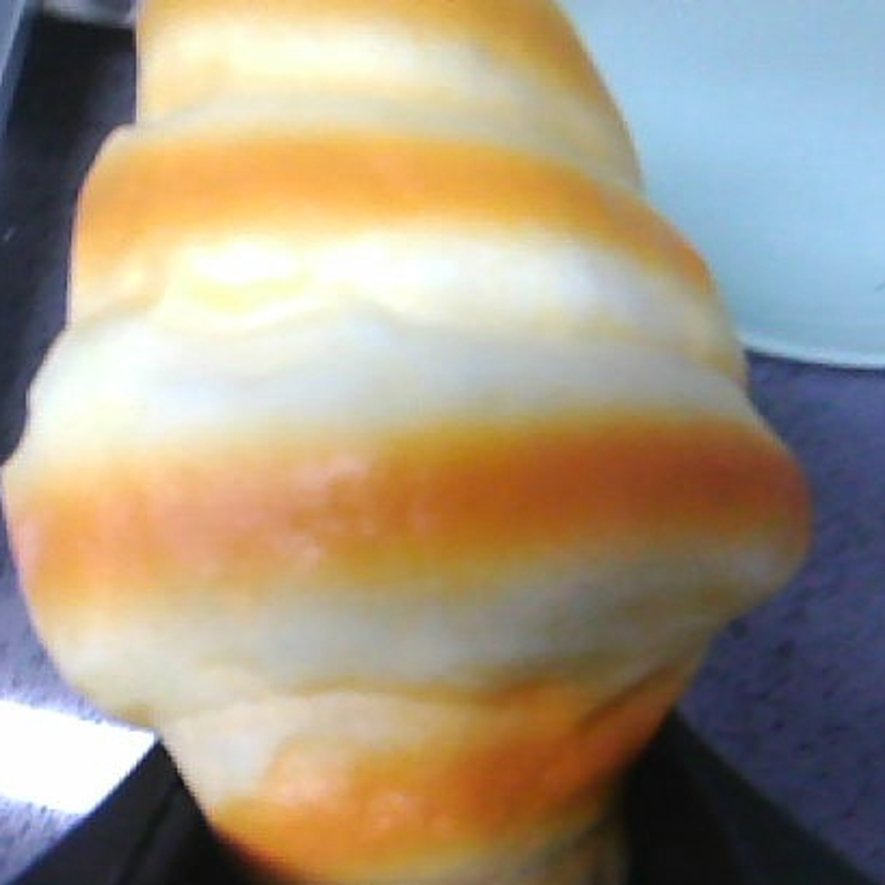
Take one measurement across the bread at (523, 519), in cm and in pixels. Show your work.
Actual size ≈ 7.2 cm
Endpoints: (7, 519), (808, 519)
Size in pixels = 808 - 7 = 801 px
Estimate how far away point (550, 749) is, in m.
0.089
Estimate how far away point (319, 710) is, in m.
0.086
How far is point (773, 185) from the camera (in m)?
0.269
